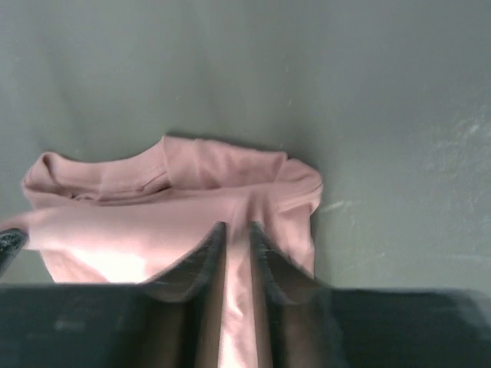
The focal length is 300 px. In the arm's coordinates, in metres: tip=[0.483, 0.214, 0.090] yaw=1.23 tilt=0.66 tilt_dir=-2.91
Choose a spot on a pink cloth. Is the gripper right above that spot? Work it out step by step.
Pink cloth: pixel (176, 199)
Where the gripper would land: (262, 202)
Error right in the picture ≈ -0.064 m
Error up in the picture ≈ -0.010 m
Picture right, in the arm's axes = (cos(yaw), sin(yaw)) = (cos(1.23), sin(1.23)) = (0.334, 0.942)
Picture up, in the arm's axes = (-sin(yaw), cos(yaw)) = (-0.942, 0.334)
Move = error right × picture right + error up × picture up = -0.064 × (0.334, 0.942) + (-0.010) × (-0.942, 0.334) = (-0.012, -0.064) m
Target = tip + move = (0.483, 0.214) + (-0.012, -0.064) = (0.471, 0.150) m
Distance to move = √((-0.012)² + (-0.064)²) = 0.065 m
Lined up (within 0.02 m)? 0.065 ≥ 0.02, so no
